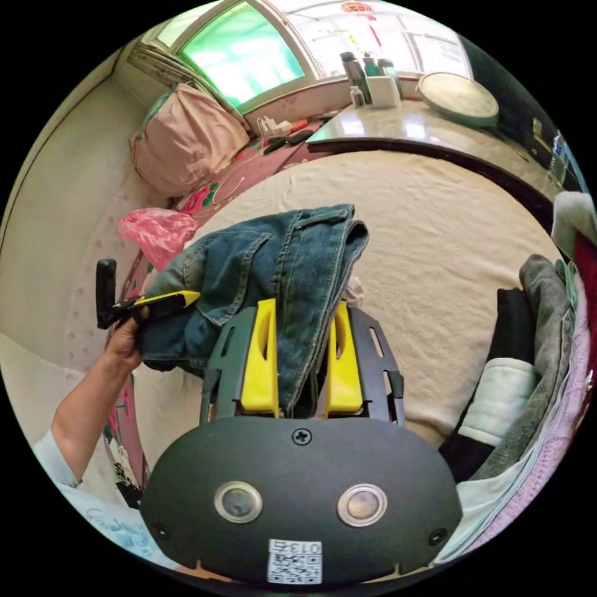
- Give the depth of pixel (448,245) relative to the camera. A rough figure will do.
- The estimated depth of pixel (448,245) from the camera is 9 in.
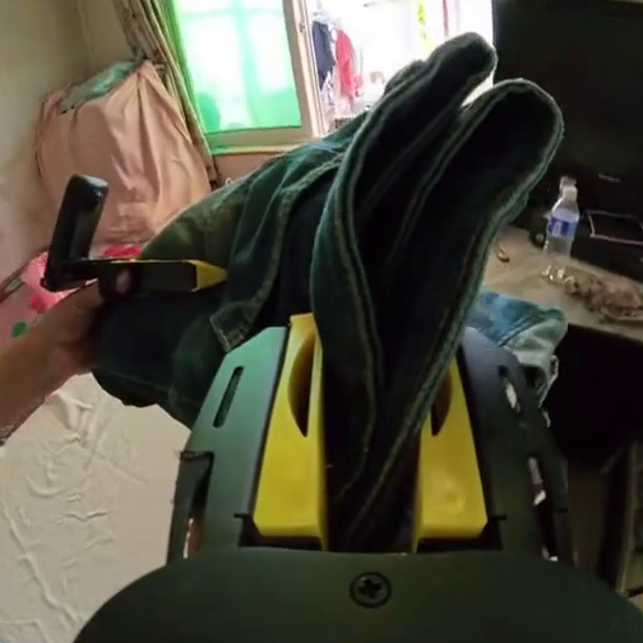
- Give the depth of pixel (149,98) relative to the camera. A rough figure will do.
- The estimated depth of pixel (149,98) from the camera is 64 in.
